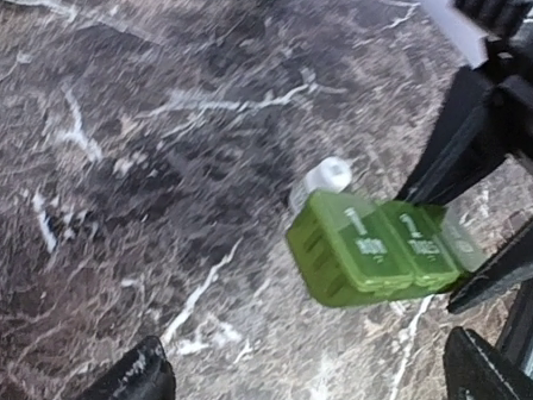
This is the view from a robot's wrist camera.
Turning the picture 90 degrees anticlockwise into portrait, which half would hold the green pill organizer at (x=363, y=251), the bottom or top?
top
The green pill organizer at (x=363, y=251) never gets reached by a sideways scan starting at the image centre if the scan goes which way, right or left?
left
